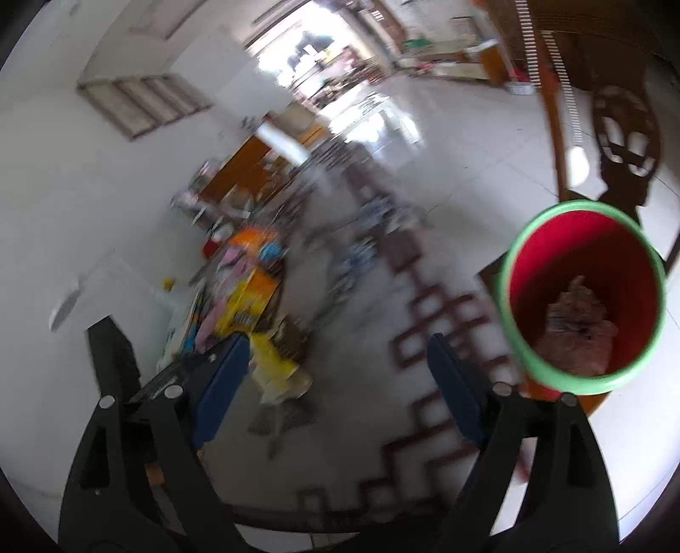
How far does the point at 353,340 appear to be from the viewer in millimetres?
284

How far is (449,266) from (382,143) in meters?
2.334

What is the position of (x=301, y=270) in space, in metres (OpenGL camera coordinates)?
(-0.061, -0.006, -0.438)

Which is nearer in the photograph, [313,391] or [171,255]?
[313,391]

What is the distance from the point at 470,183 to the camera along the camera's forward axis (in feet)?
4.218

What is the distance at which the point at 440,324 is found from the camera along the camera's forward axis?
22.3 cm

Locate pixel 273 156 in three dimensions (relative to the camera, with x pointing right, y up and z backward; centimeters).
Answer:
(-22.1, 37.7, -82.3)

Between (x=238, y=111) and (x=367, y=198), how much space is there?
3.583 meters

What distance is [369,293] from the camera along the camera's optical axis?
0.307 meters

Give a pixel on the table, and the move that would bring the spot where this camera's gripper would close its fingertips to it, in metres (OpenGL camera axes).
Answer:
(349, 426), offset (0.010, -0.120, -0.093)

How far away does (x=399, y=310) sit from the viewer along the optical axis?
0.265 m

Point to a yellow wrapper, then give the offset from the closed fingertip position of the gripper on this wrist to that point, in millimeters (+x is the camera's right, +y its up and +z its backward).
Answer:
(276, 370), offset (-72, -84, -152)

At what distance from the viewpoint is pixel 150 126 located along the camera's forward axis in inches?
51.98

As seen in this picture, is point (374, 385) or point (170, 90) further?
point (170, 90)

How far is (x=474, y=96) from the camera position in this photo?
5.635 feet

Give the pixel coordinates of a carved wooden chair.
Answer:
(621, 128)

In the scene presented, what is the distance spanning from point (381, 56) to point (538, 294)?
16.261 feet

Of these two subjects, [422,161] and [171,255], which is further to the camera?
[422,161]

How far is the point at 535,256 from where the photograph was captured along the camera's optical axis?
0.955 ft

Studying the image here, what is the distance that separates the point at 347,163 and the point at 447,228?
0.852 metres
